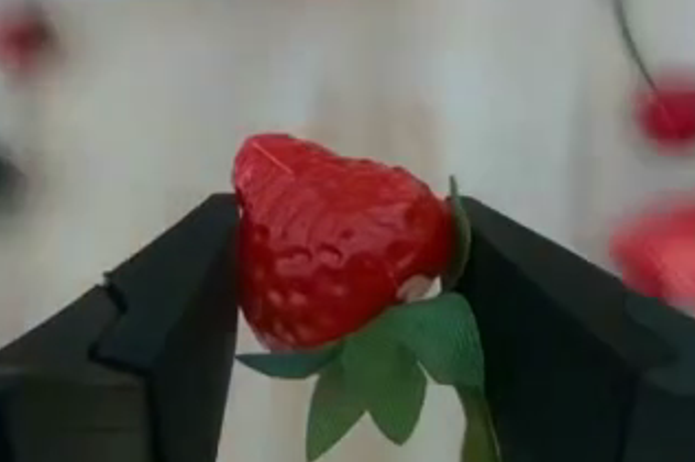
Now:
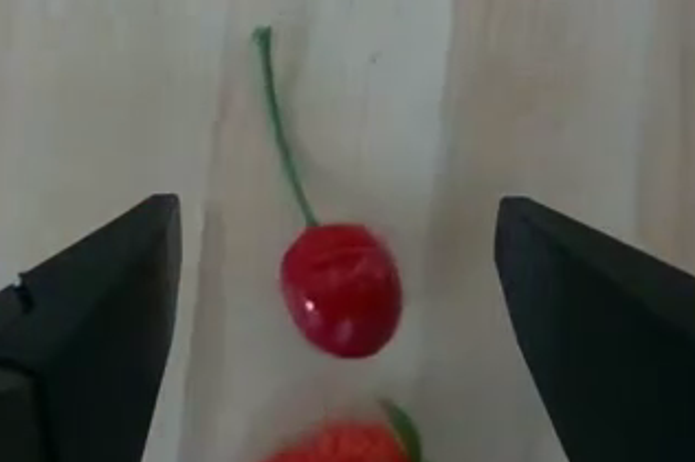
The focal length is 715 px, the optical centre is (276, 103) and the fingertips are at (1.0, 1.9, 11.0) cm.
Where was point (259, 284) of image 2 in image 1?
[615, 120]
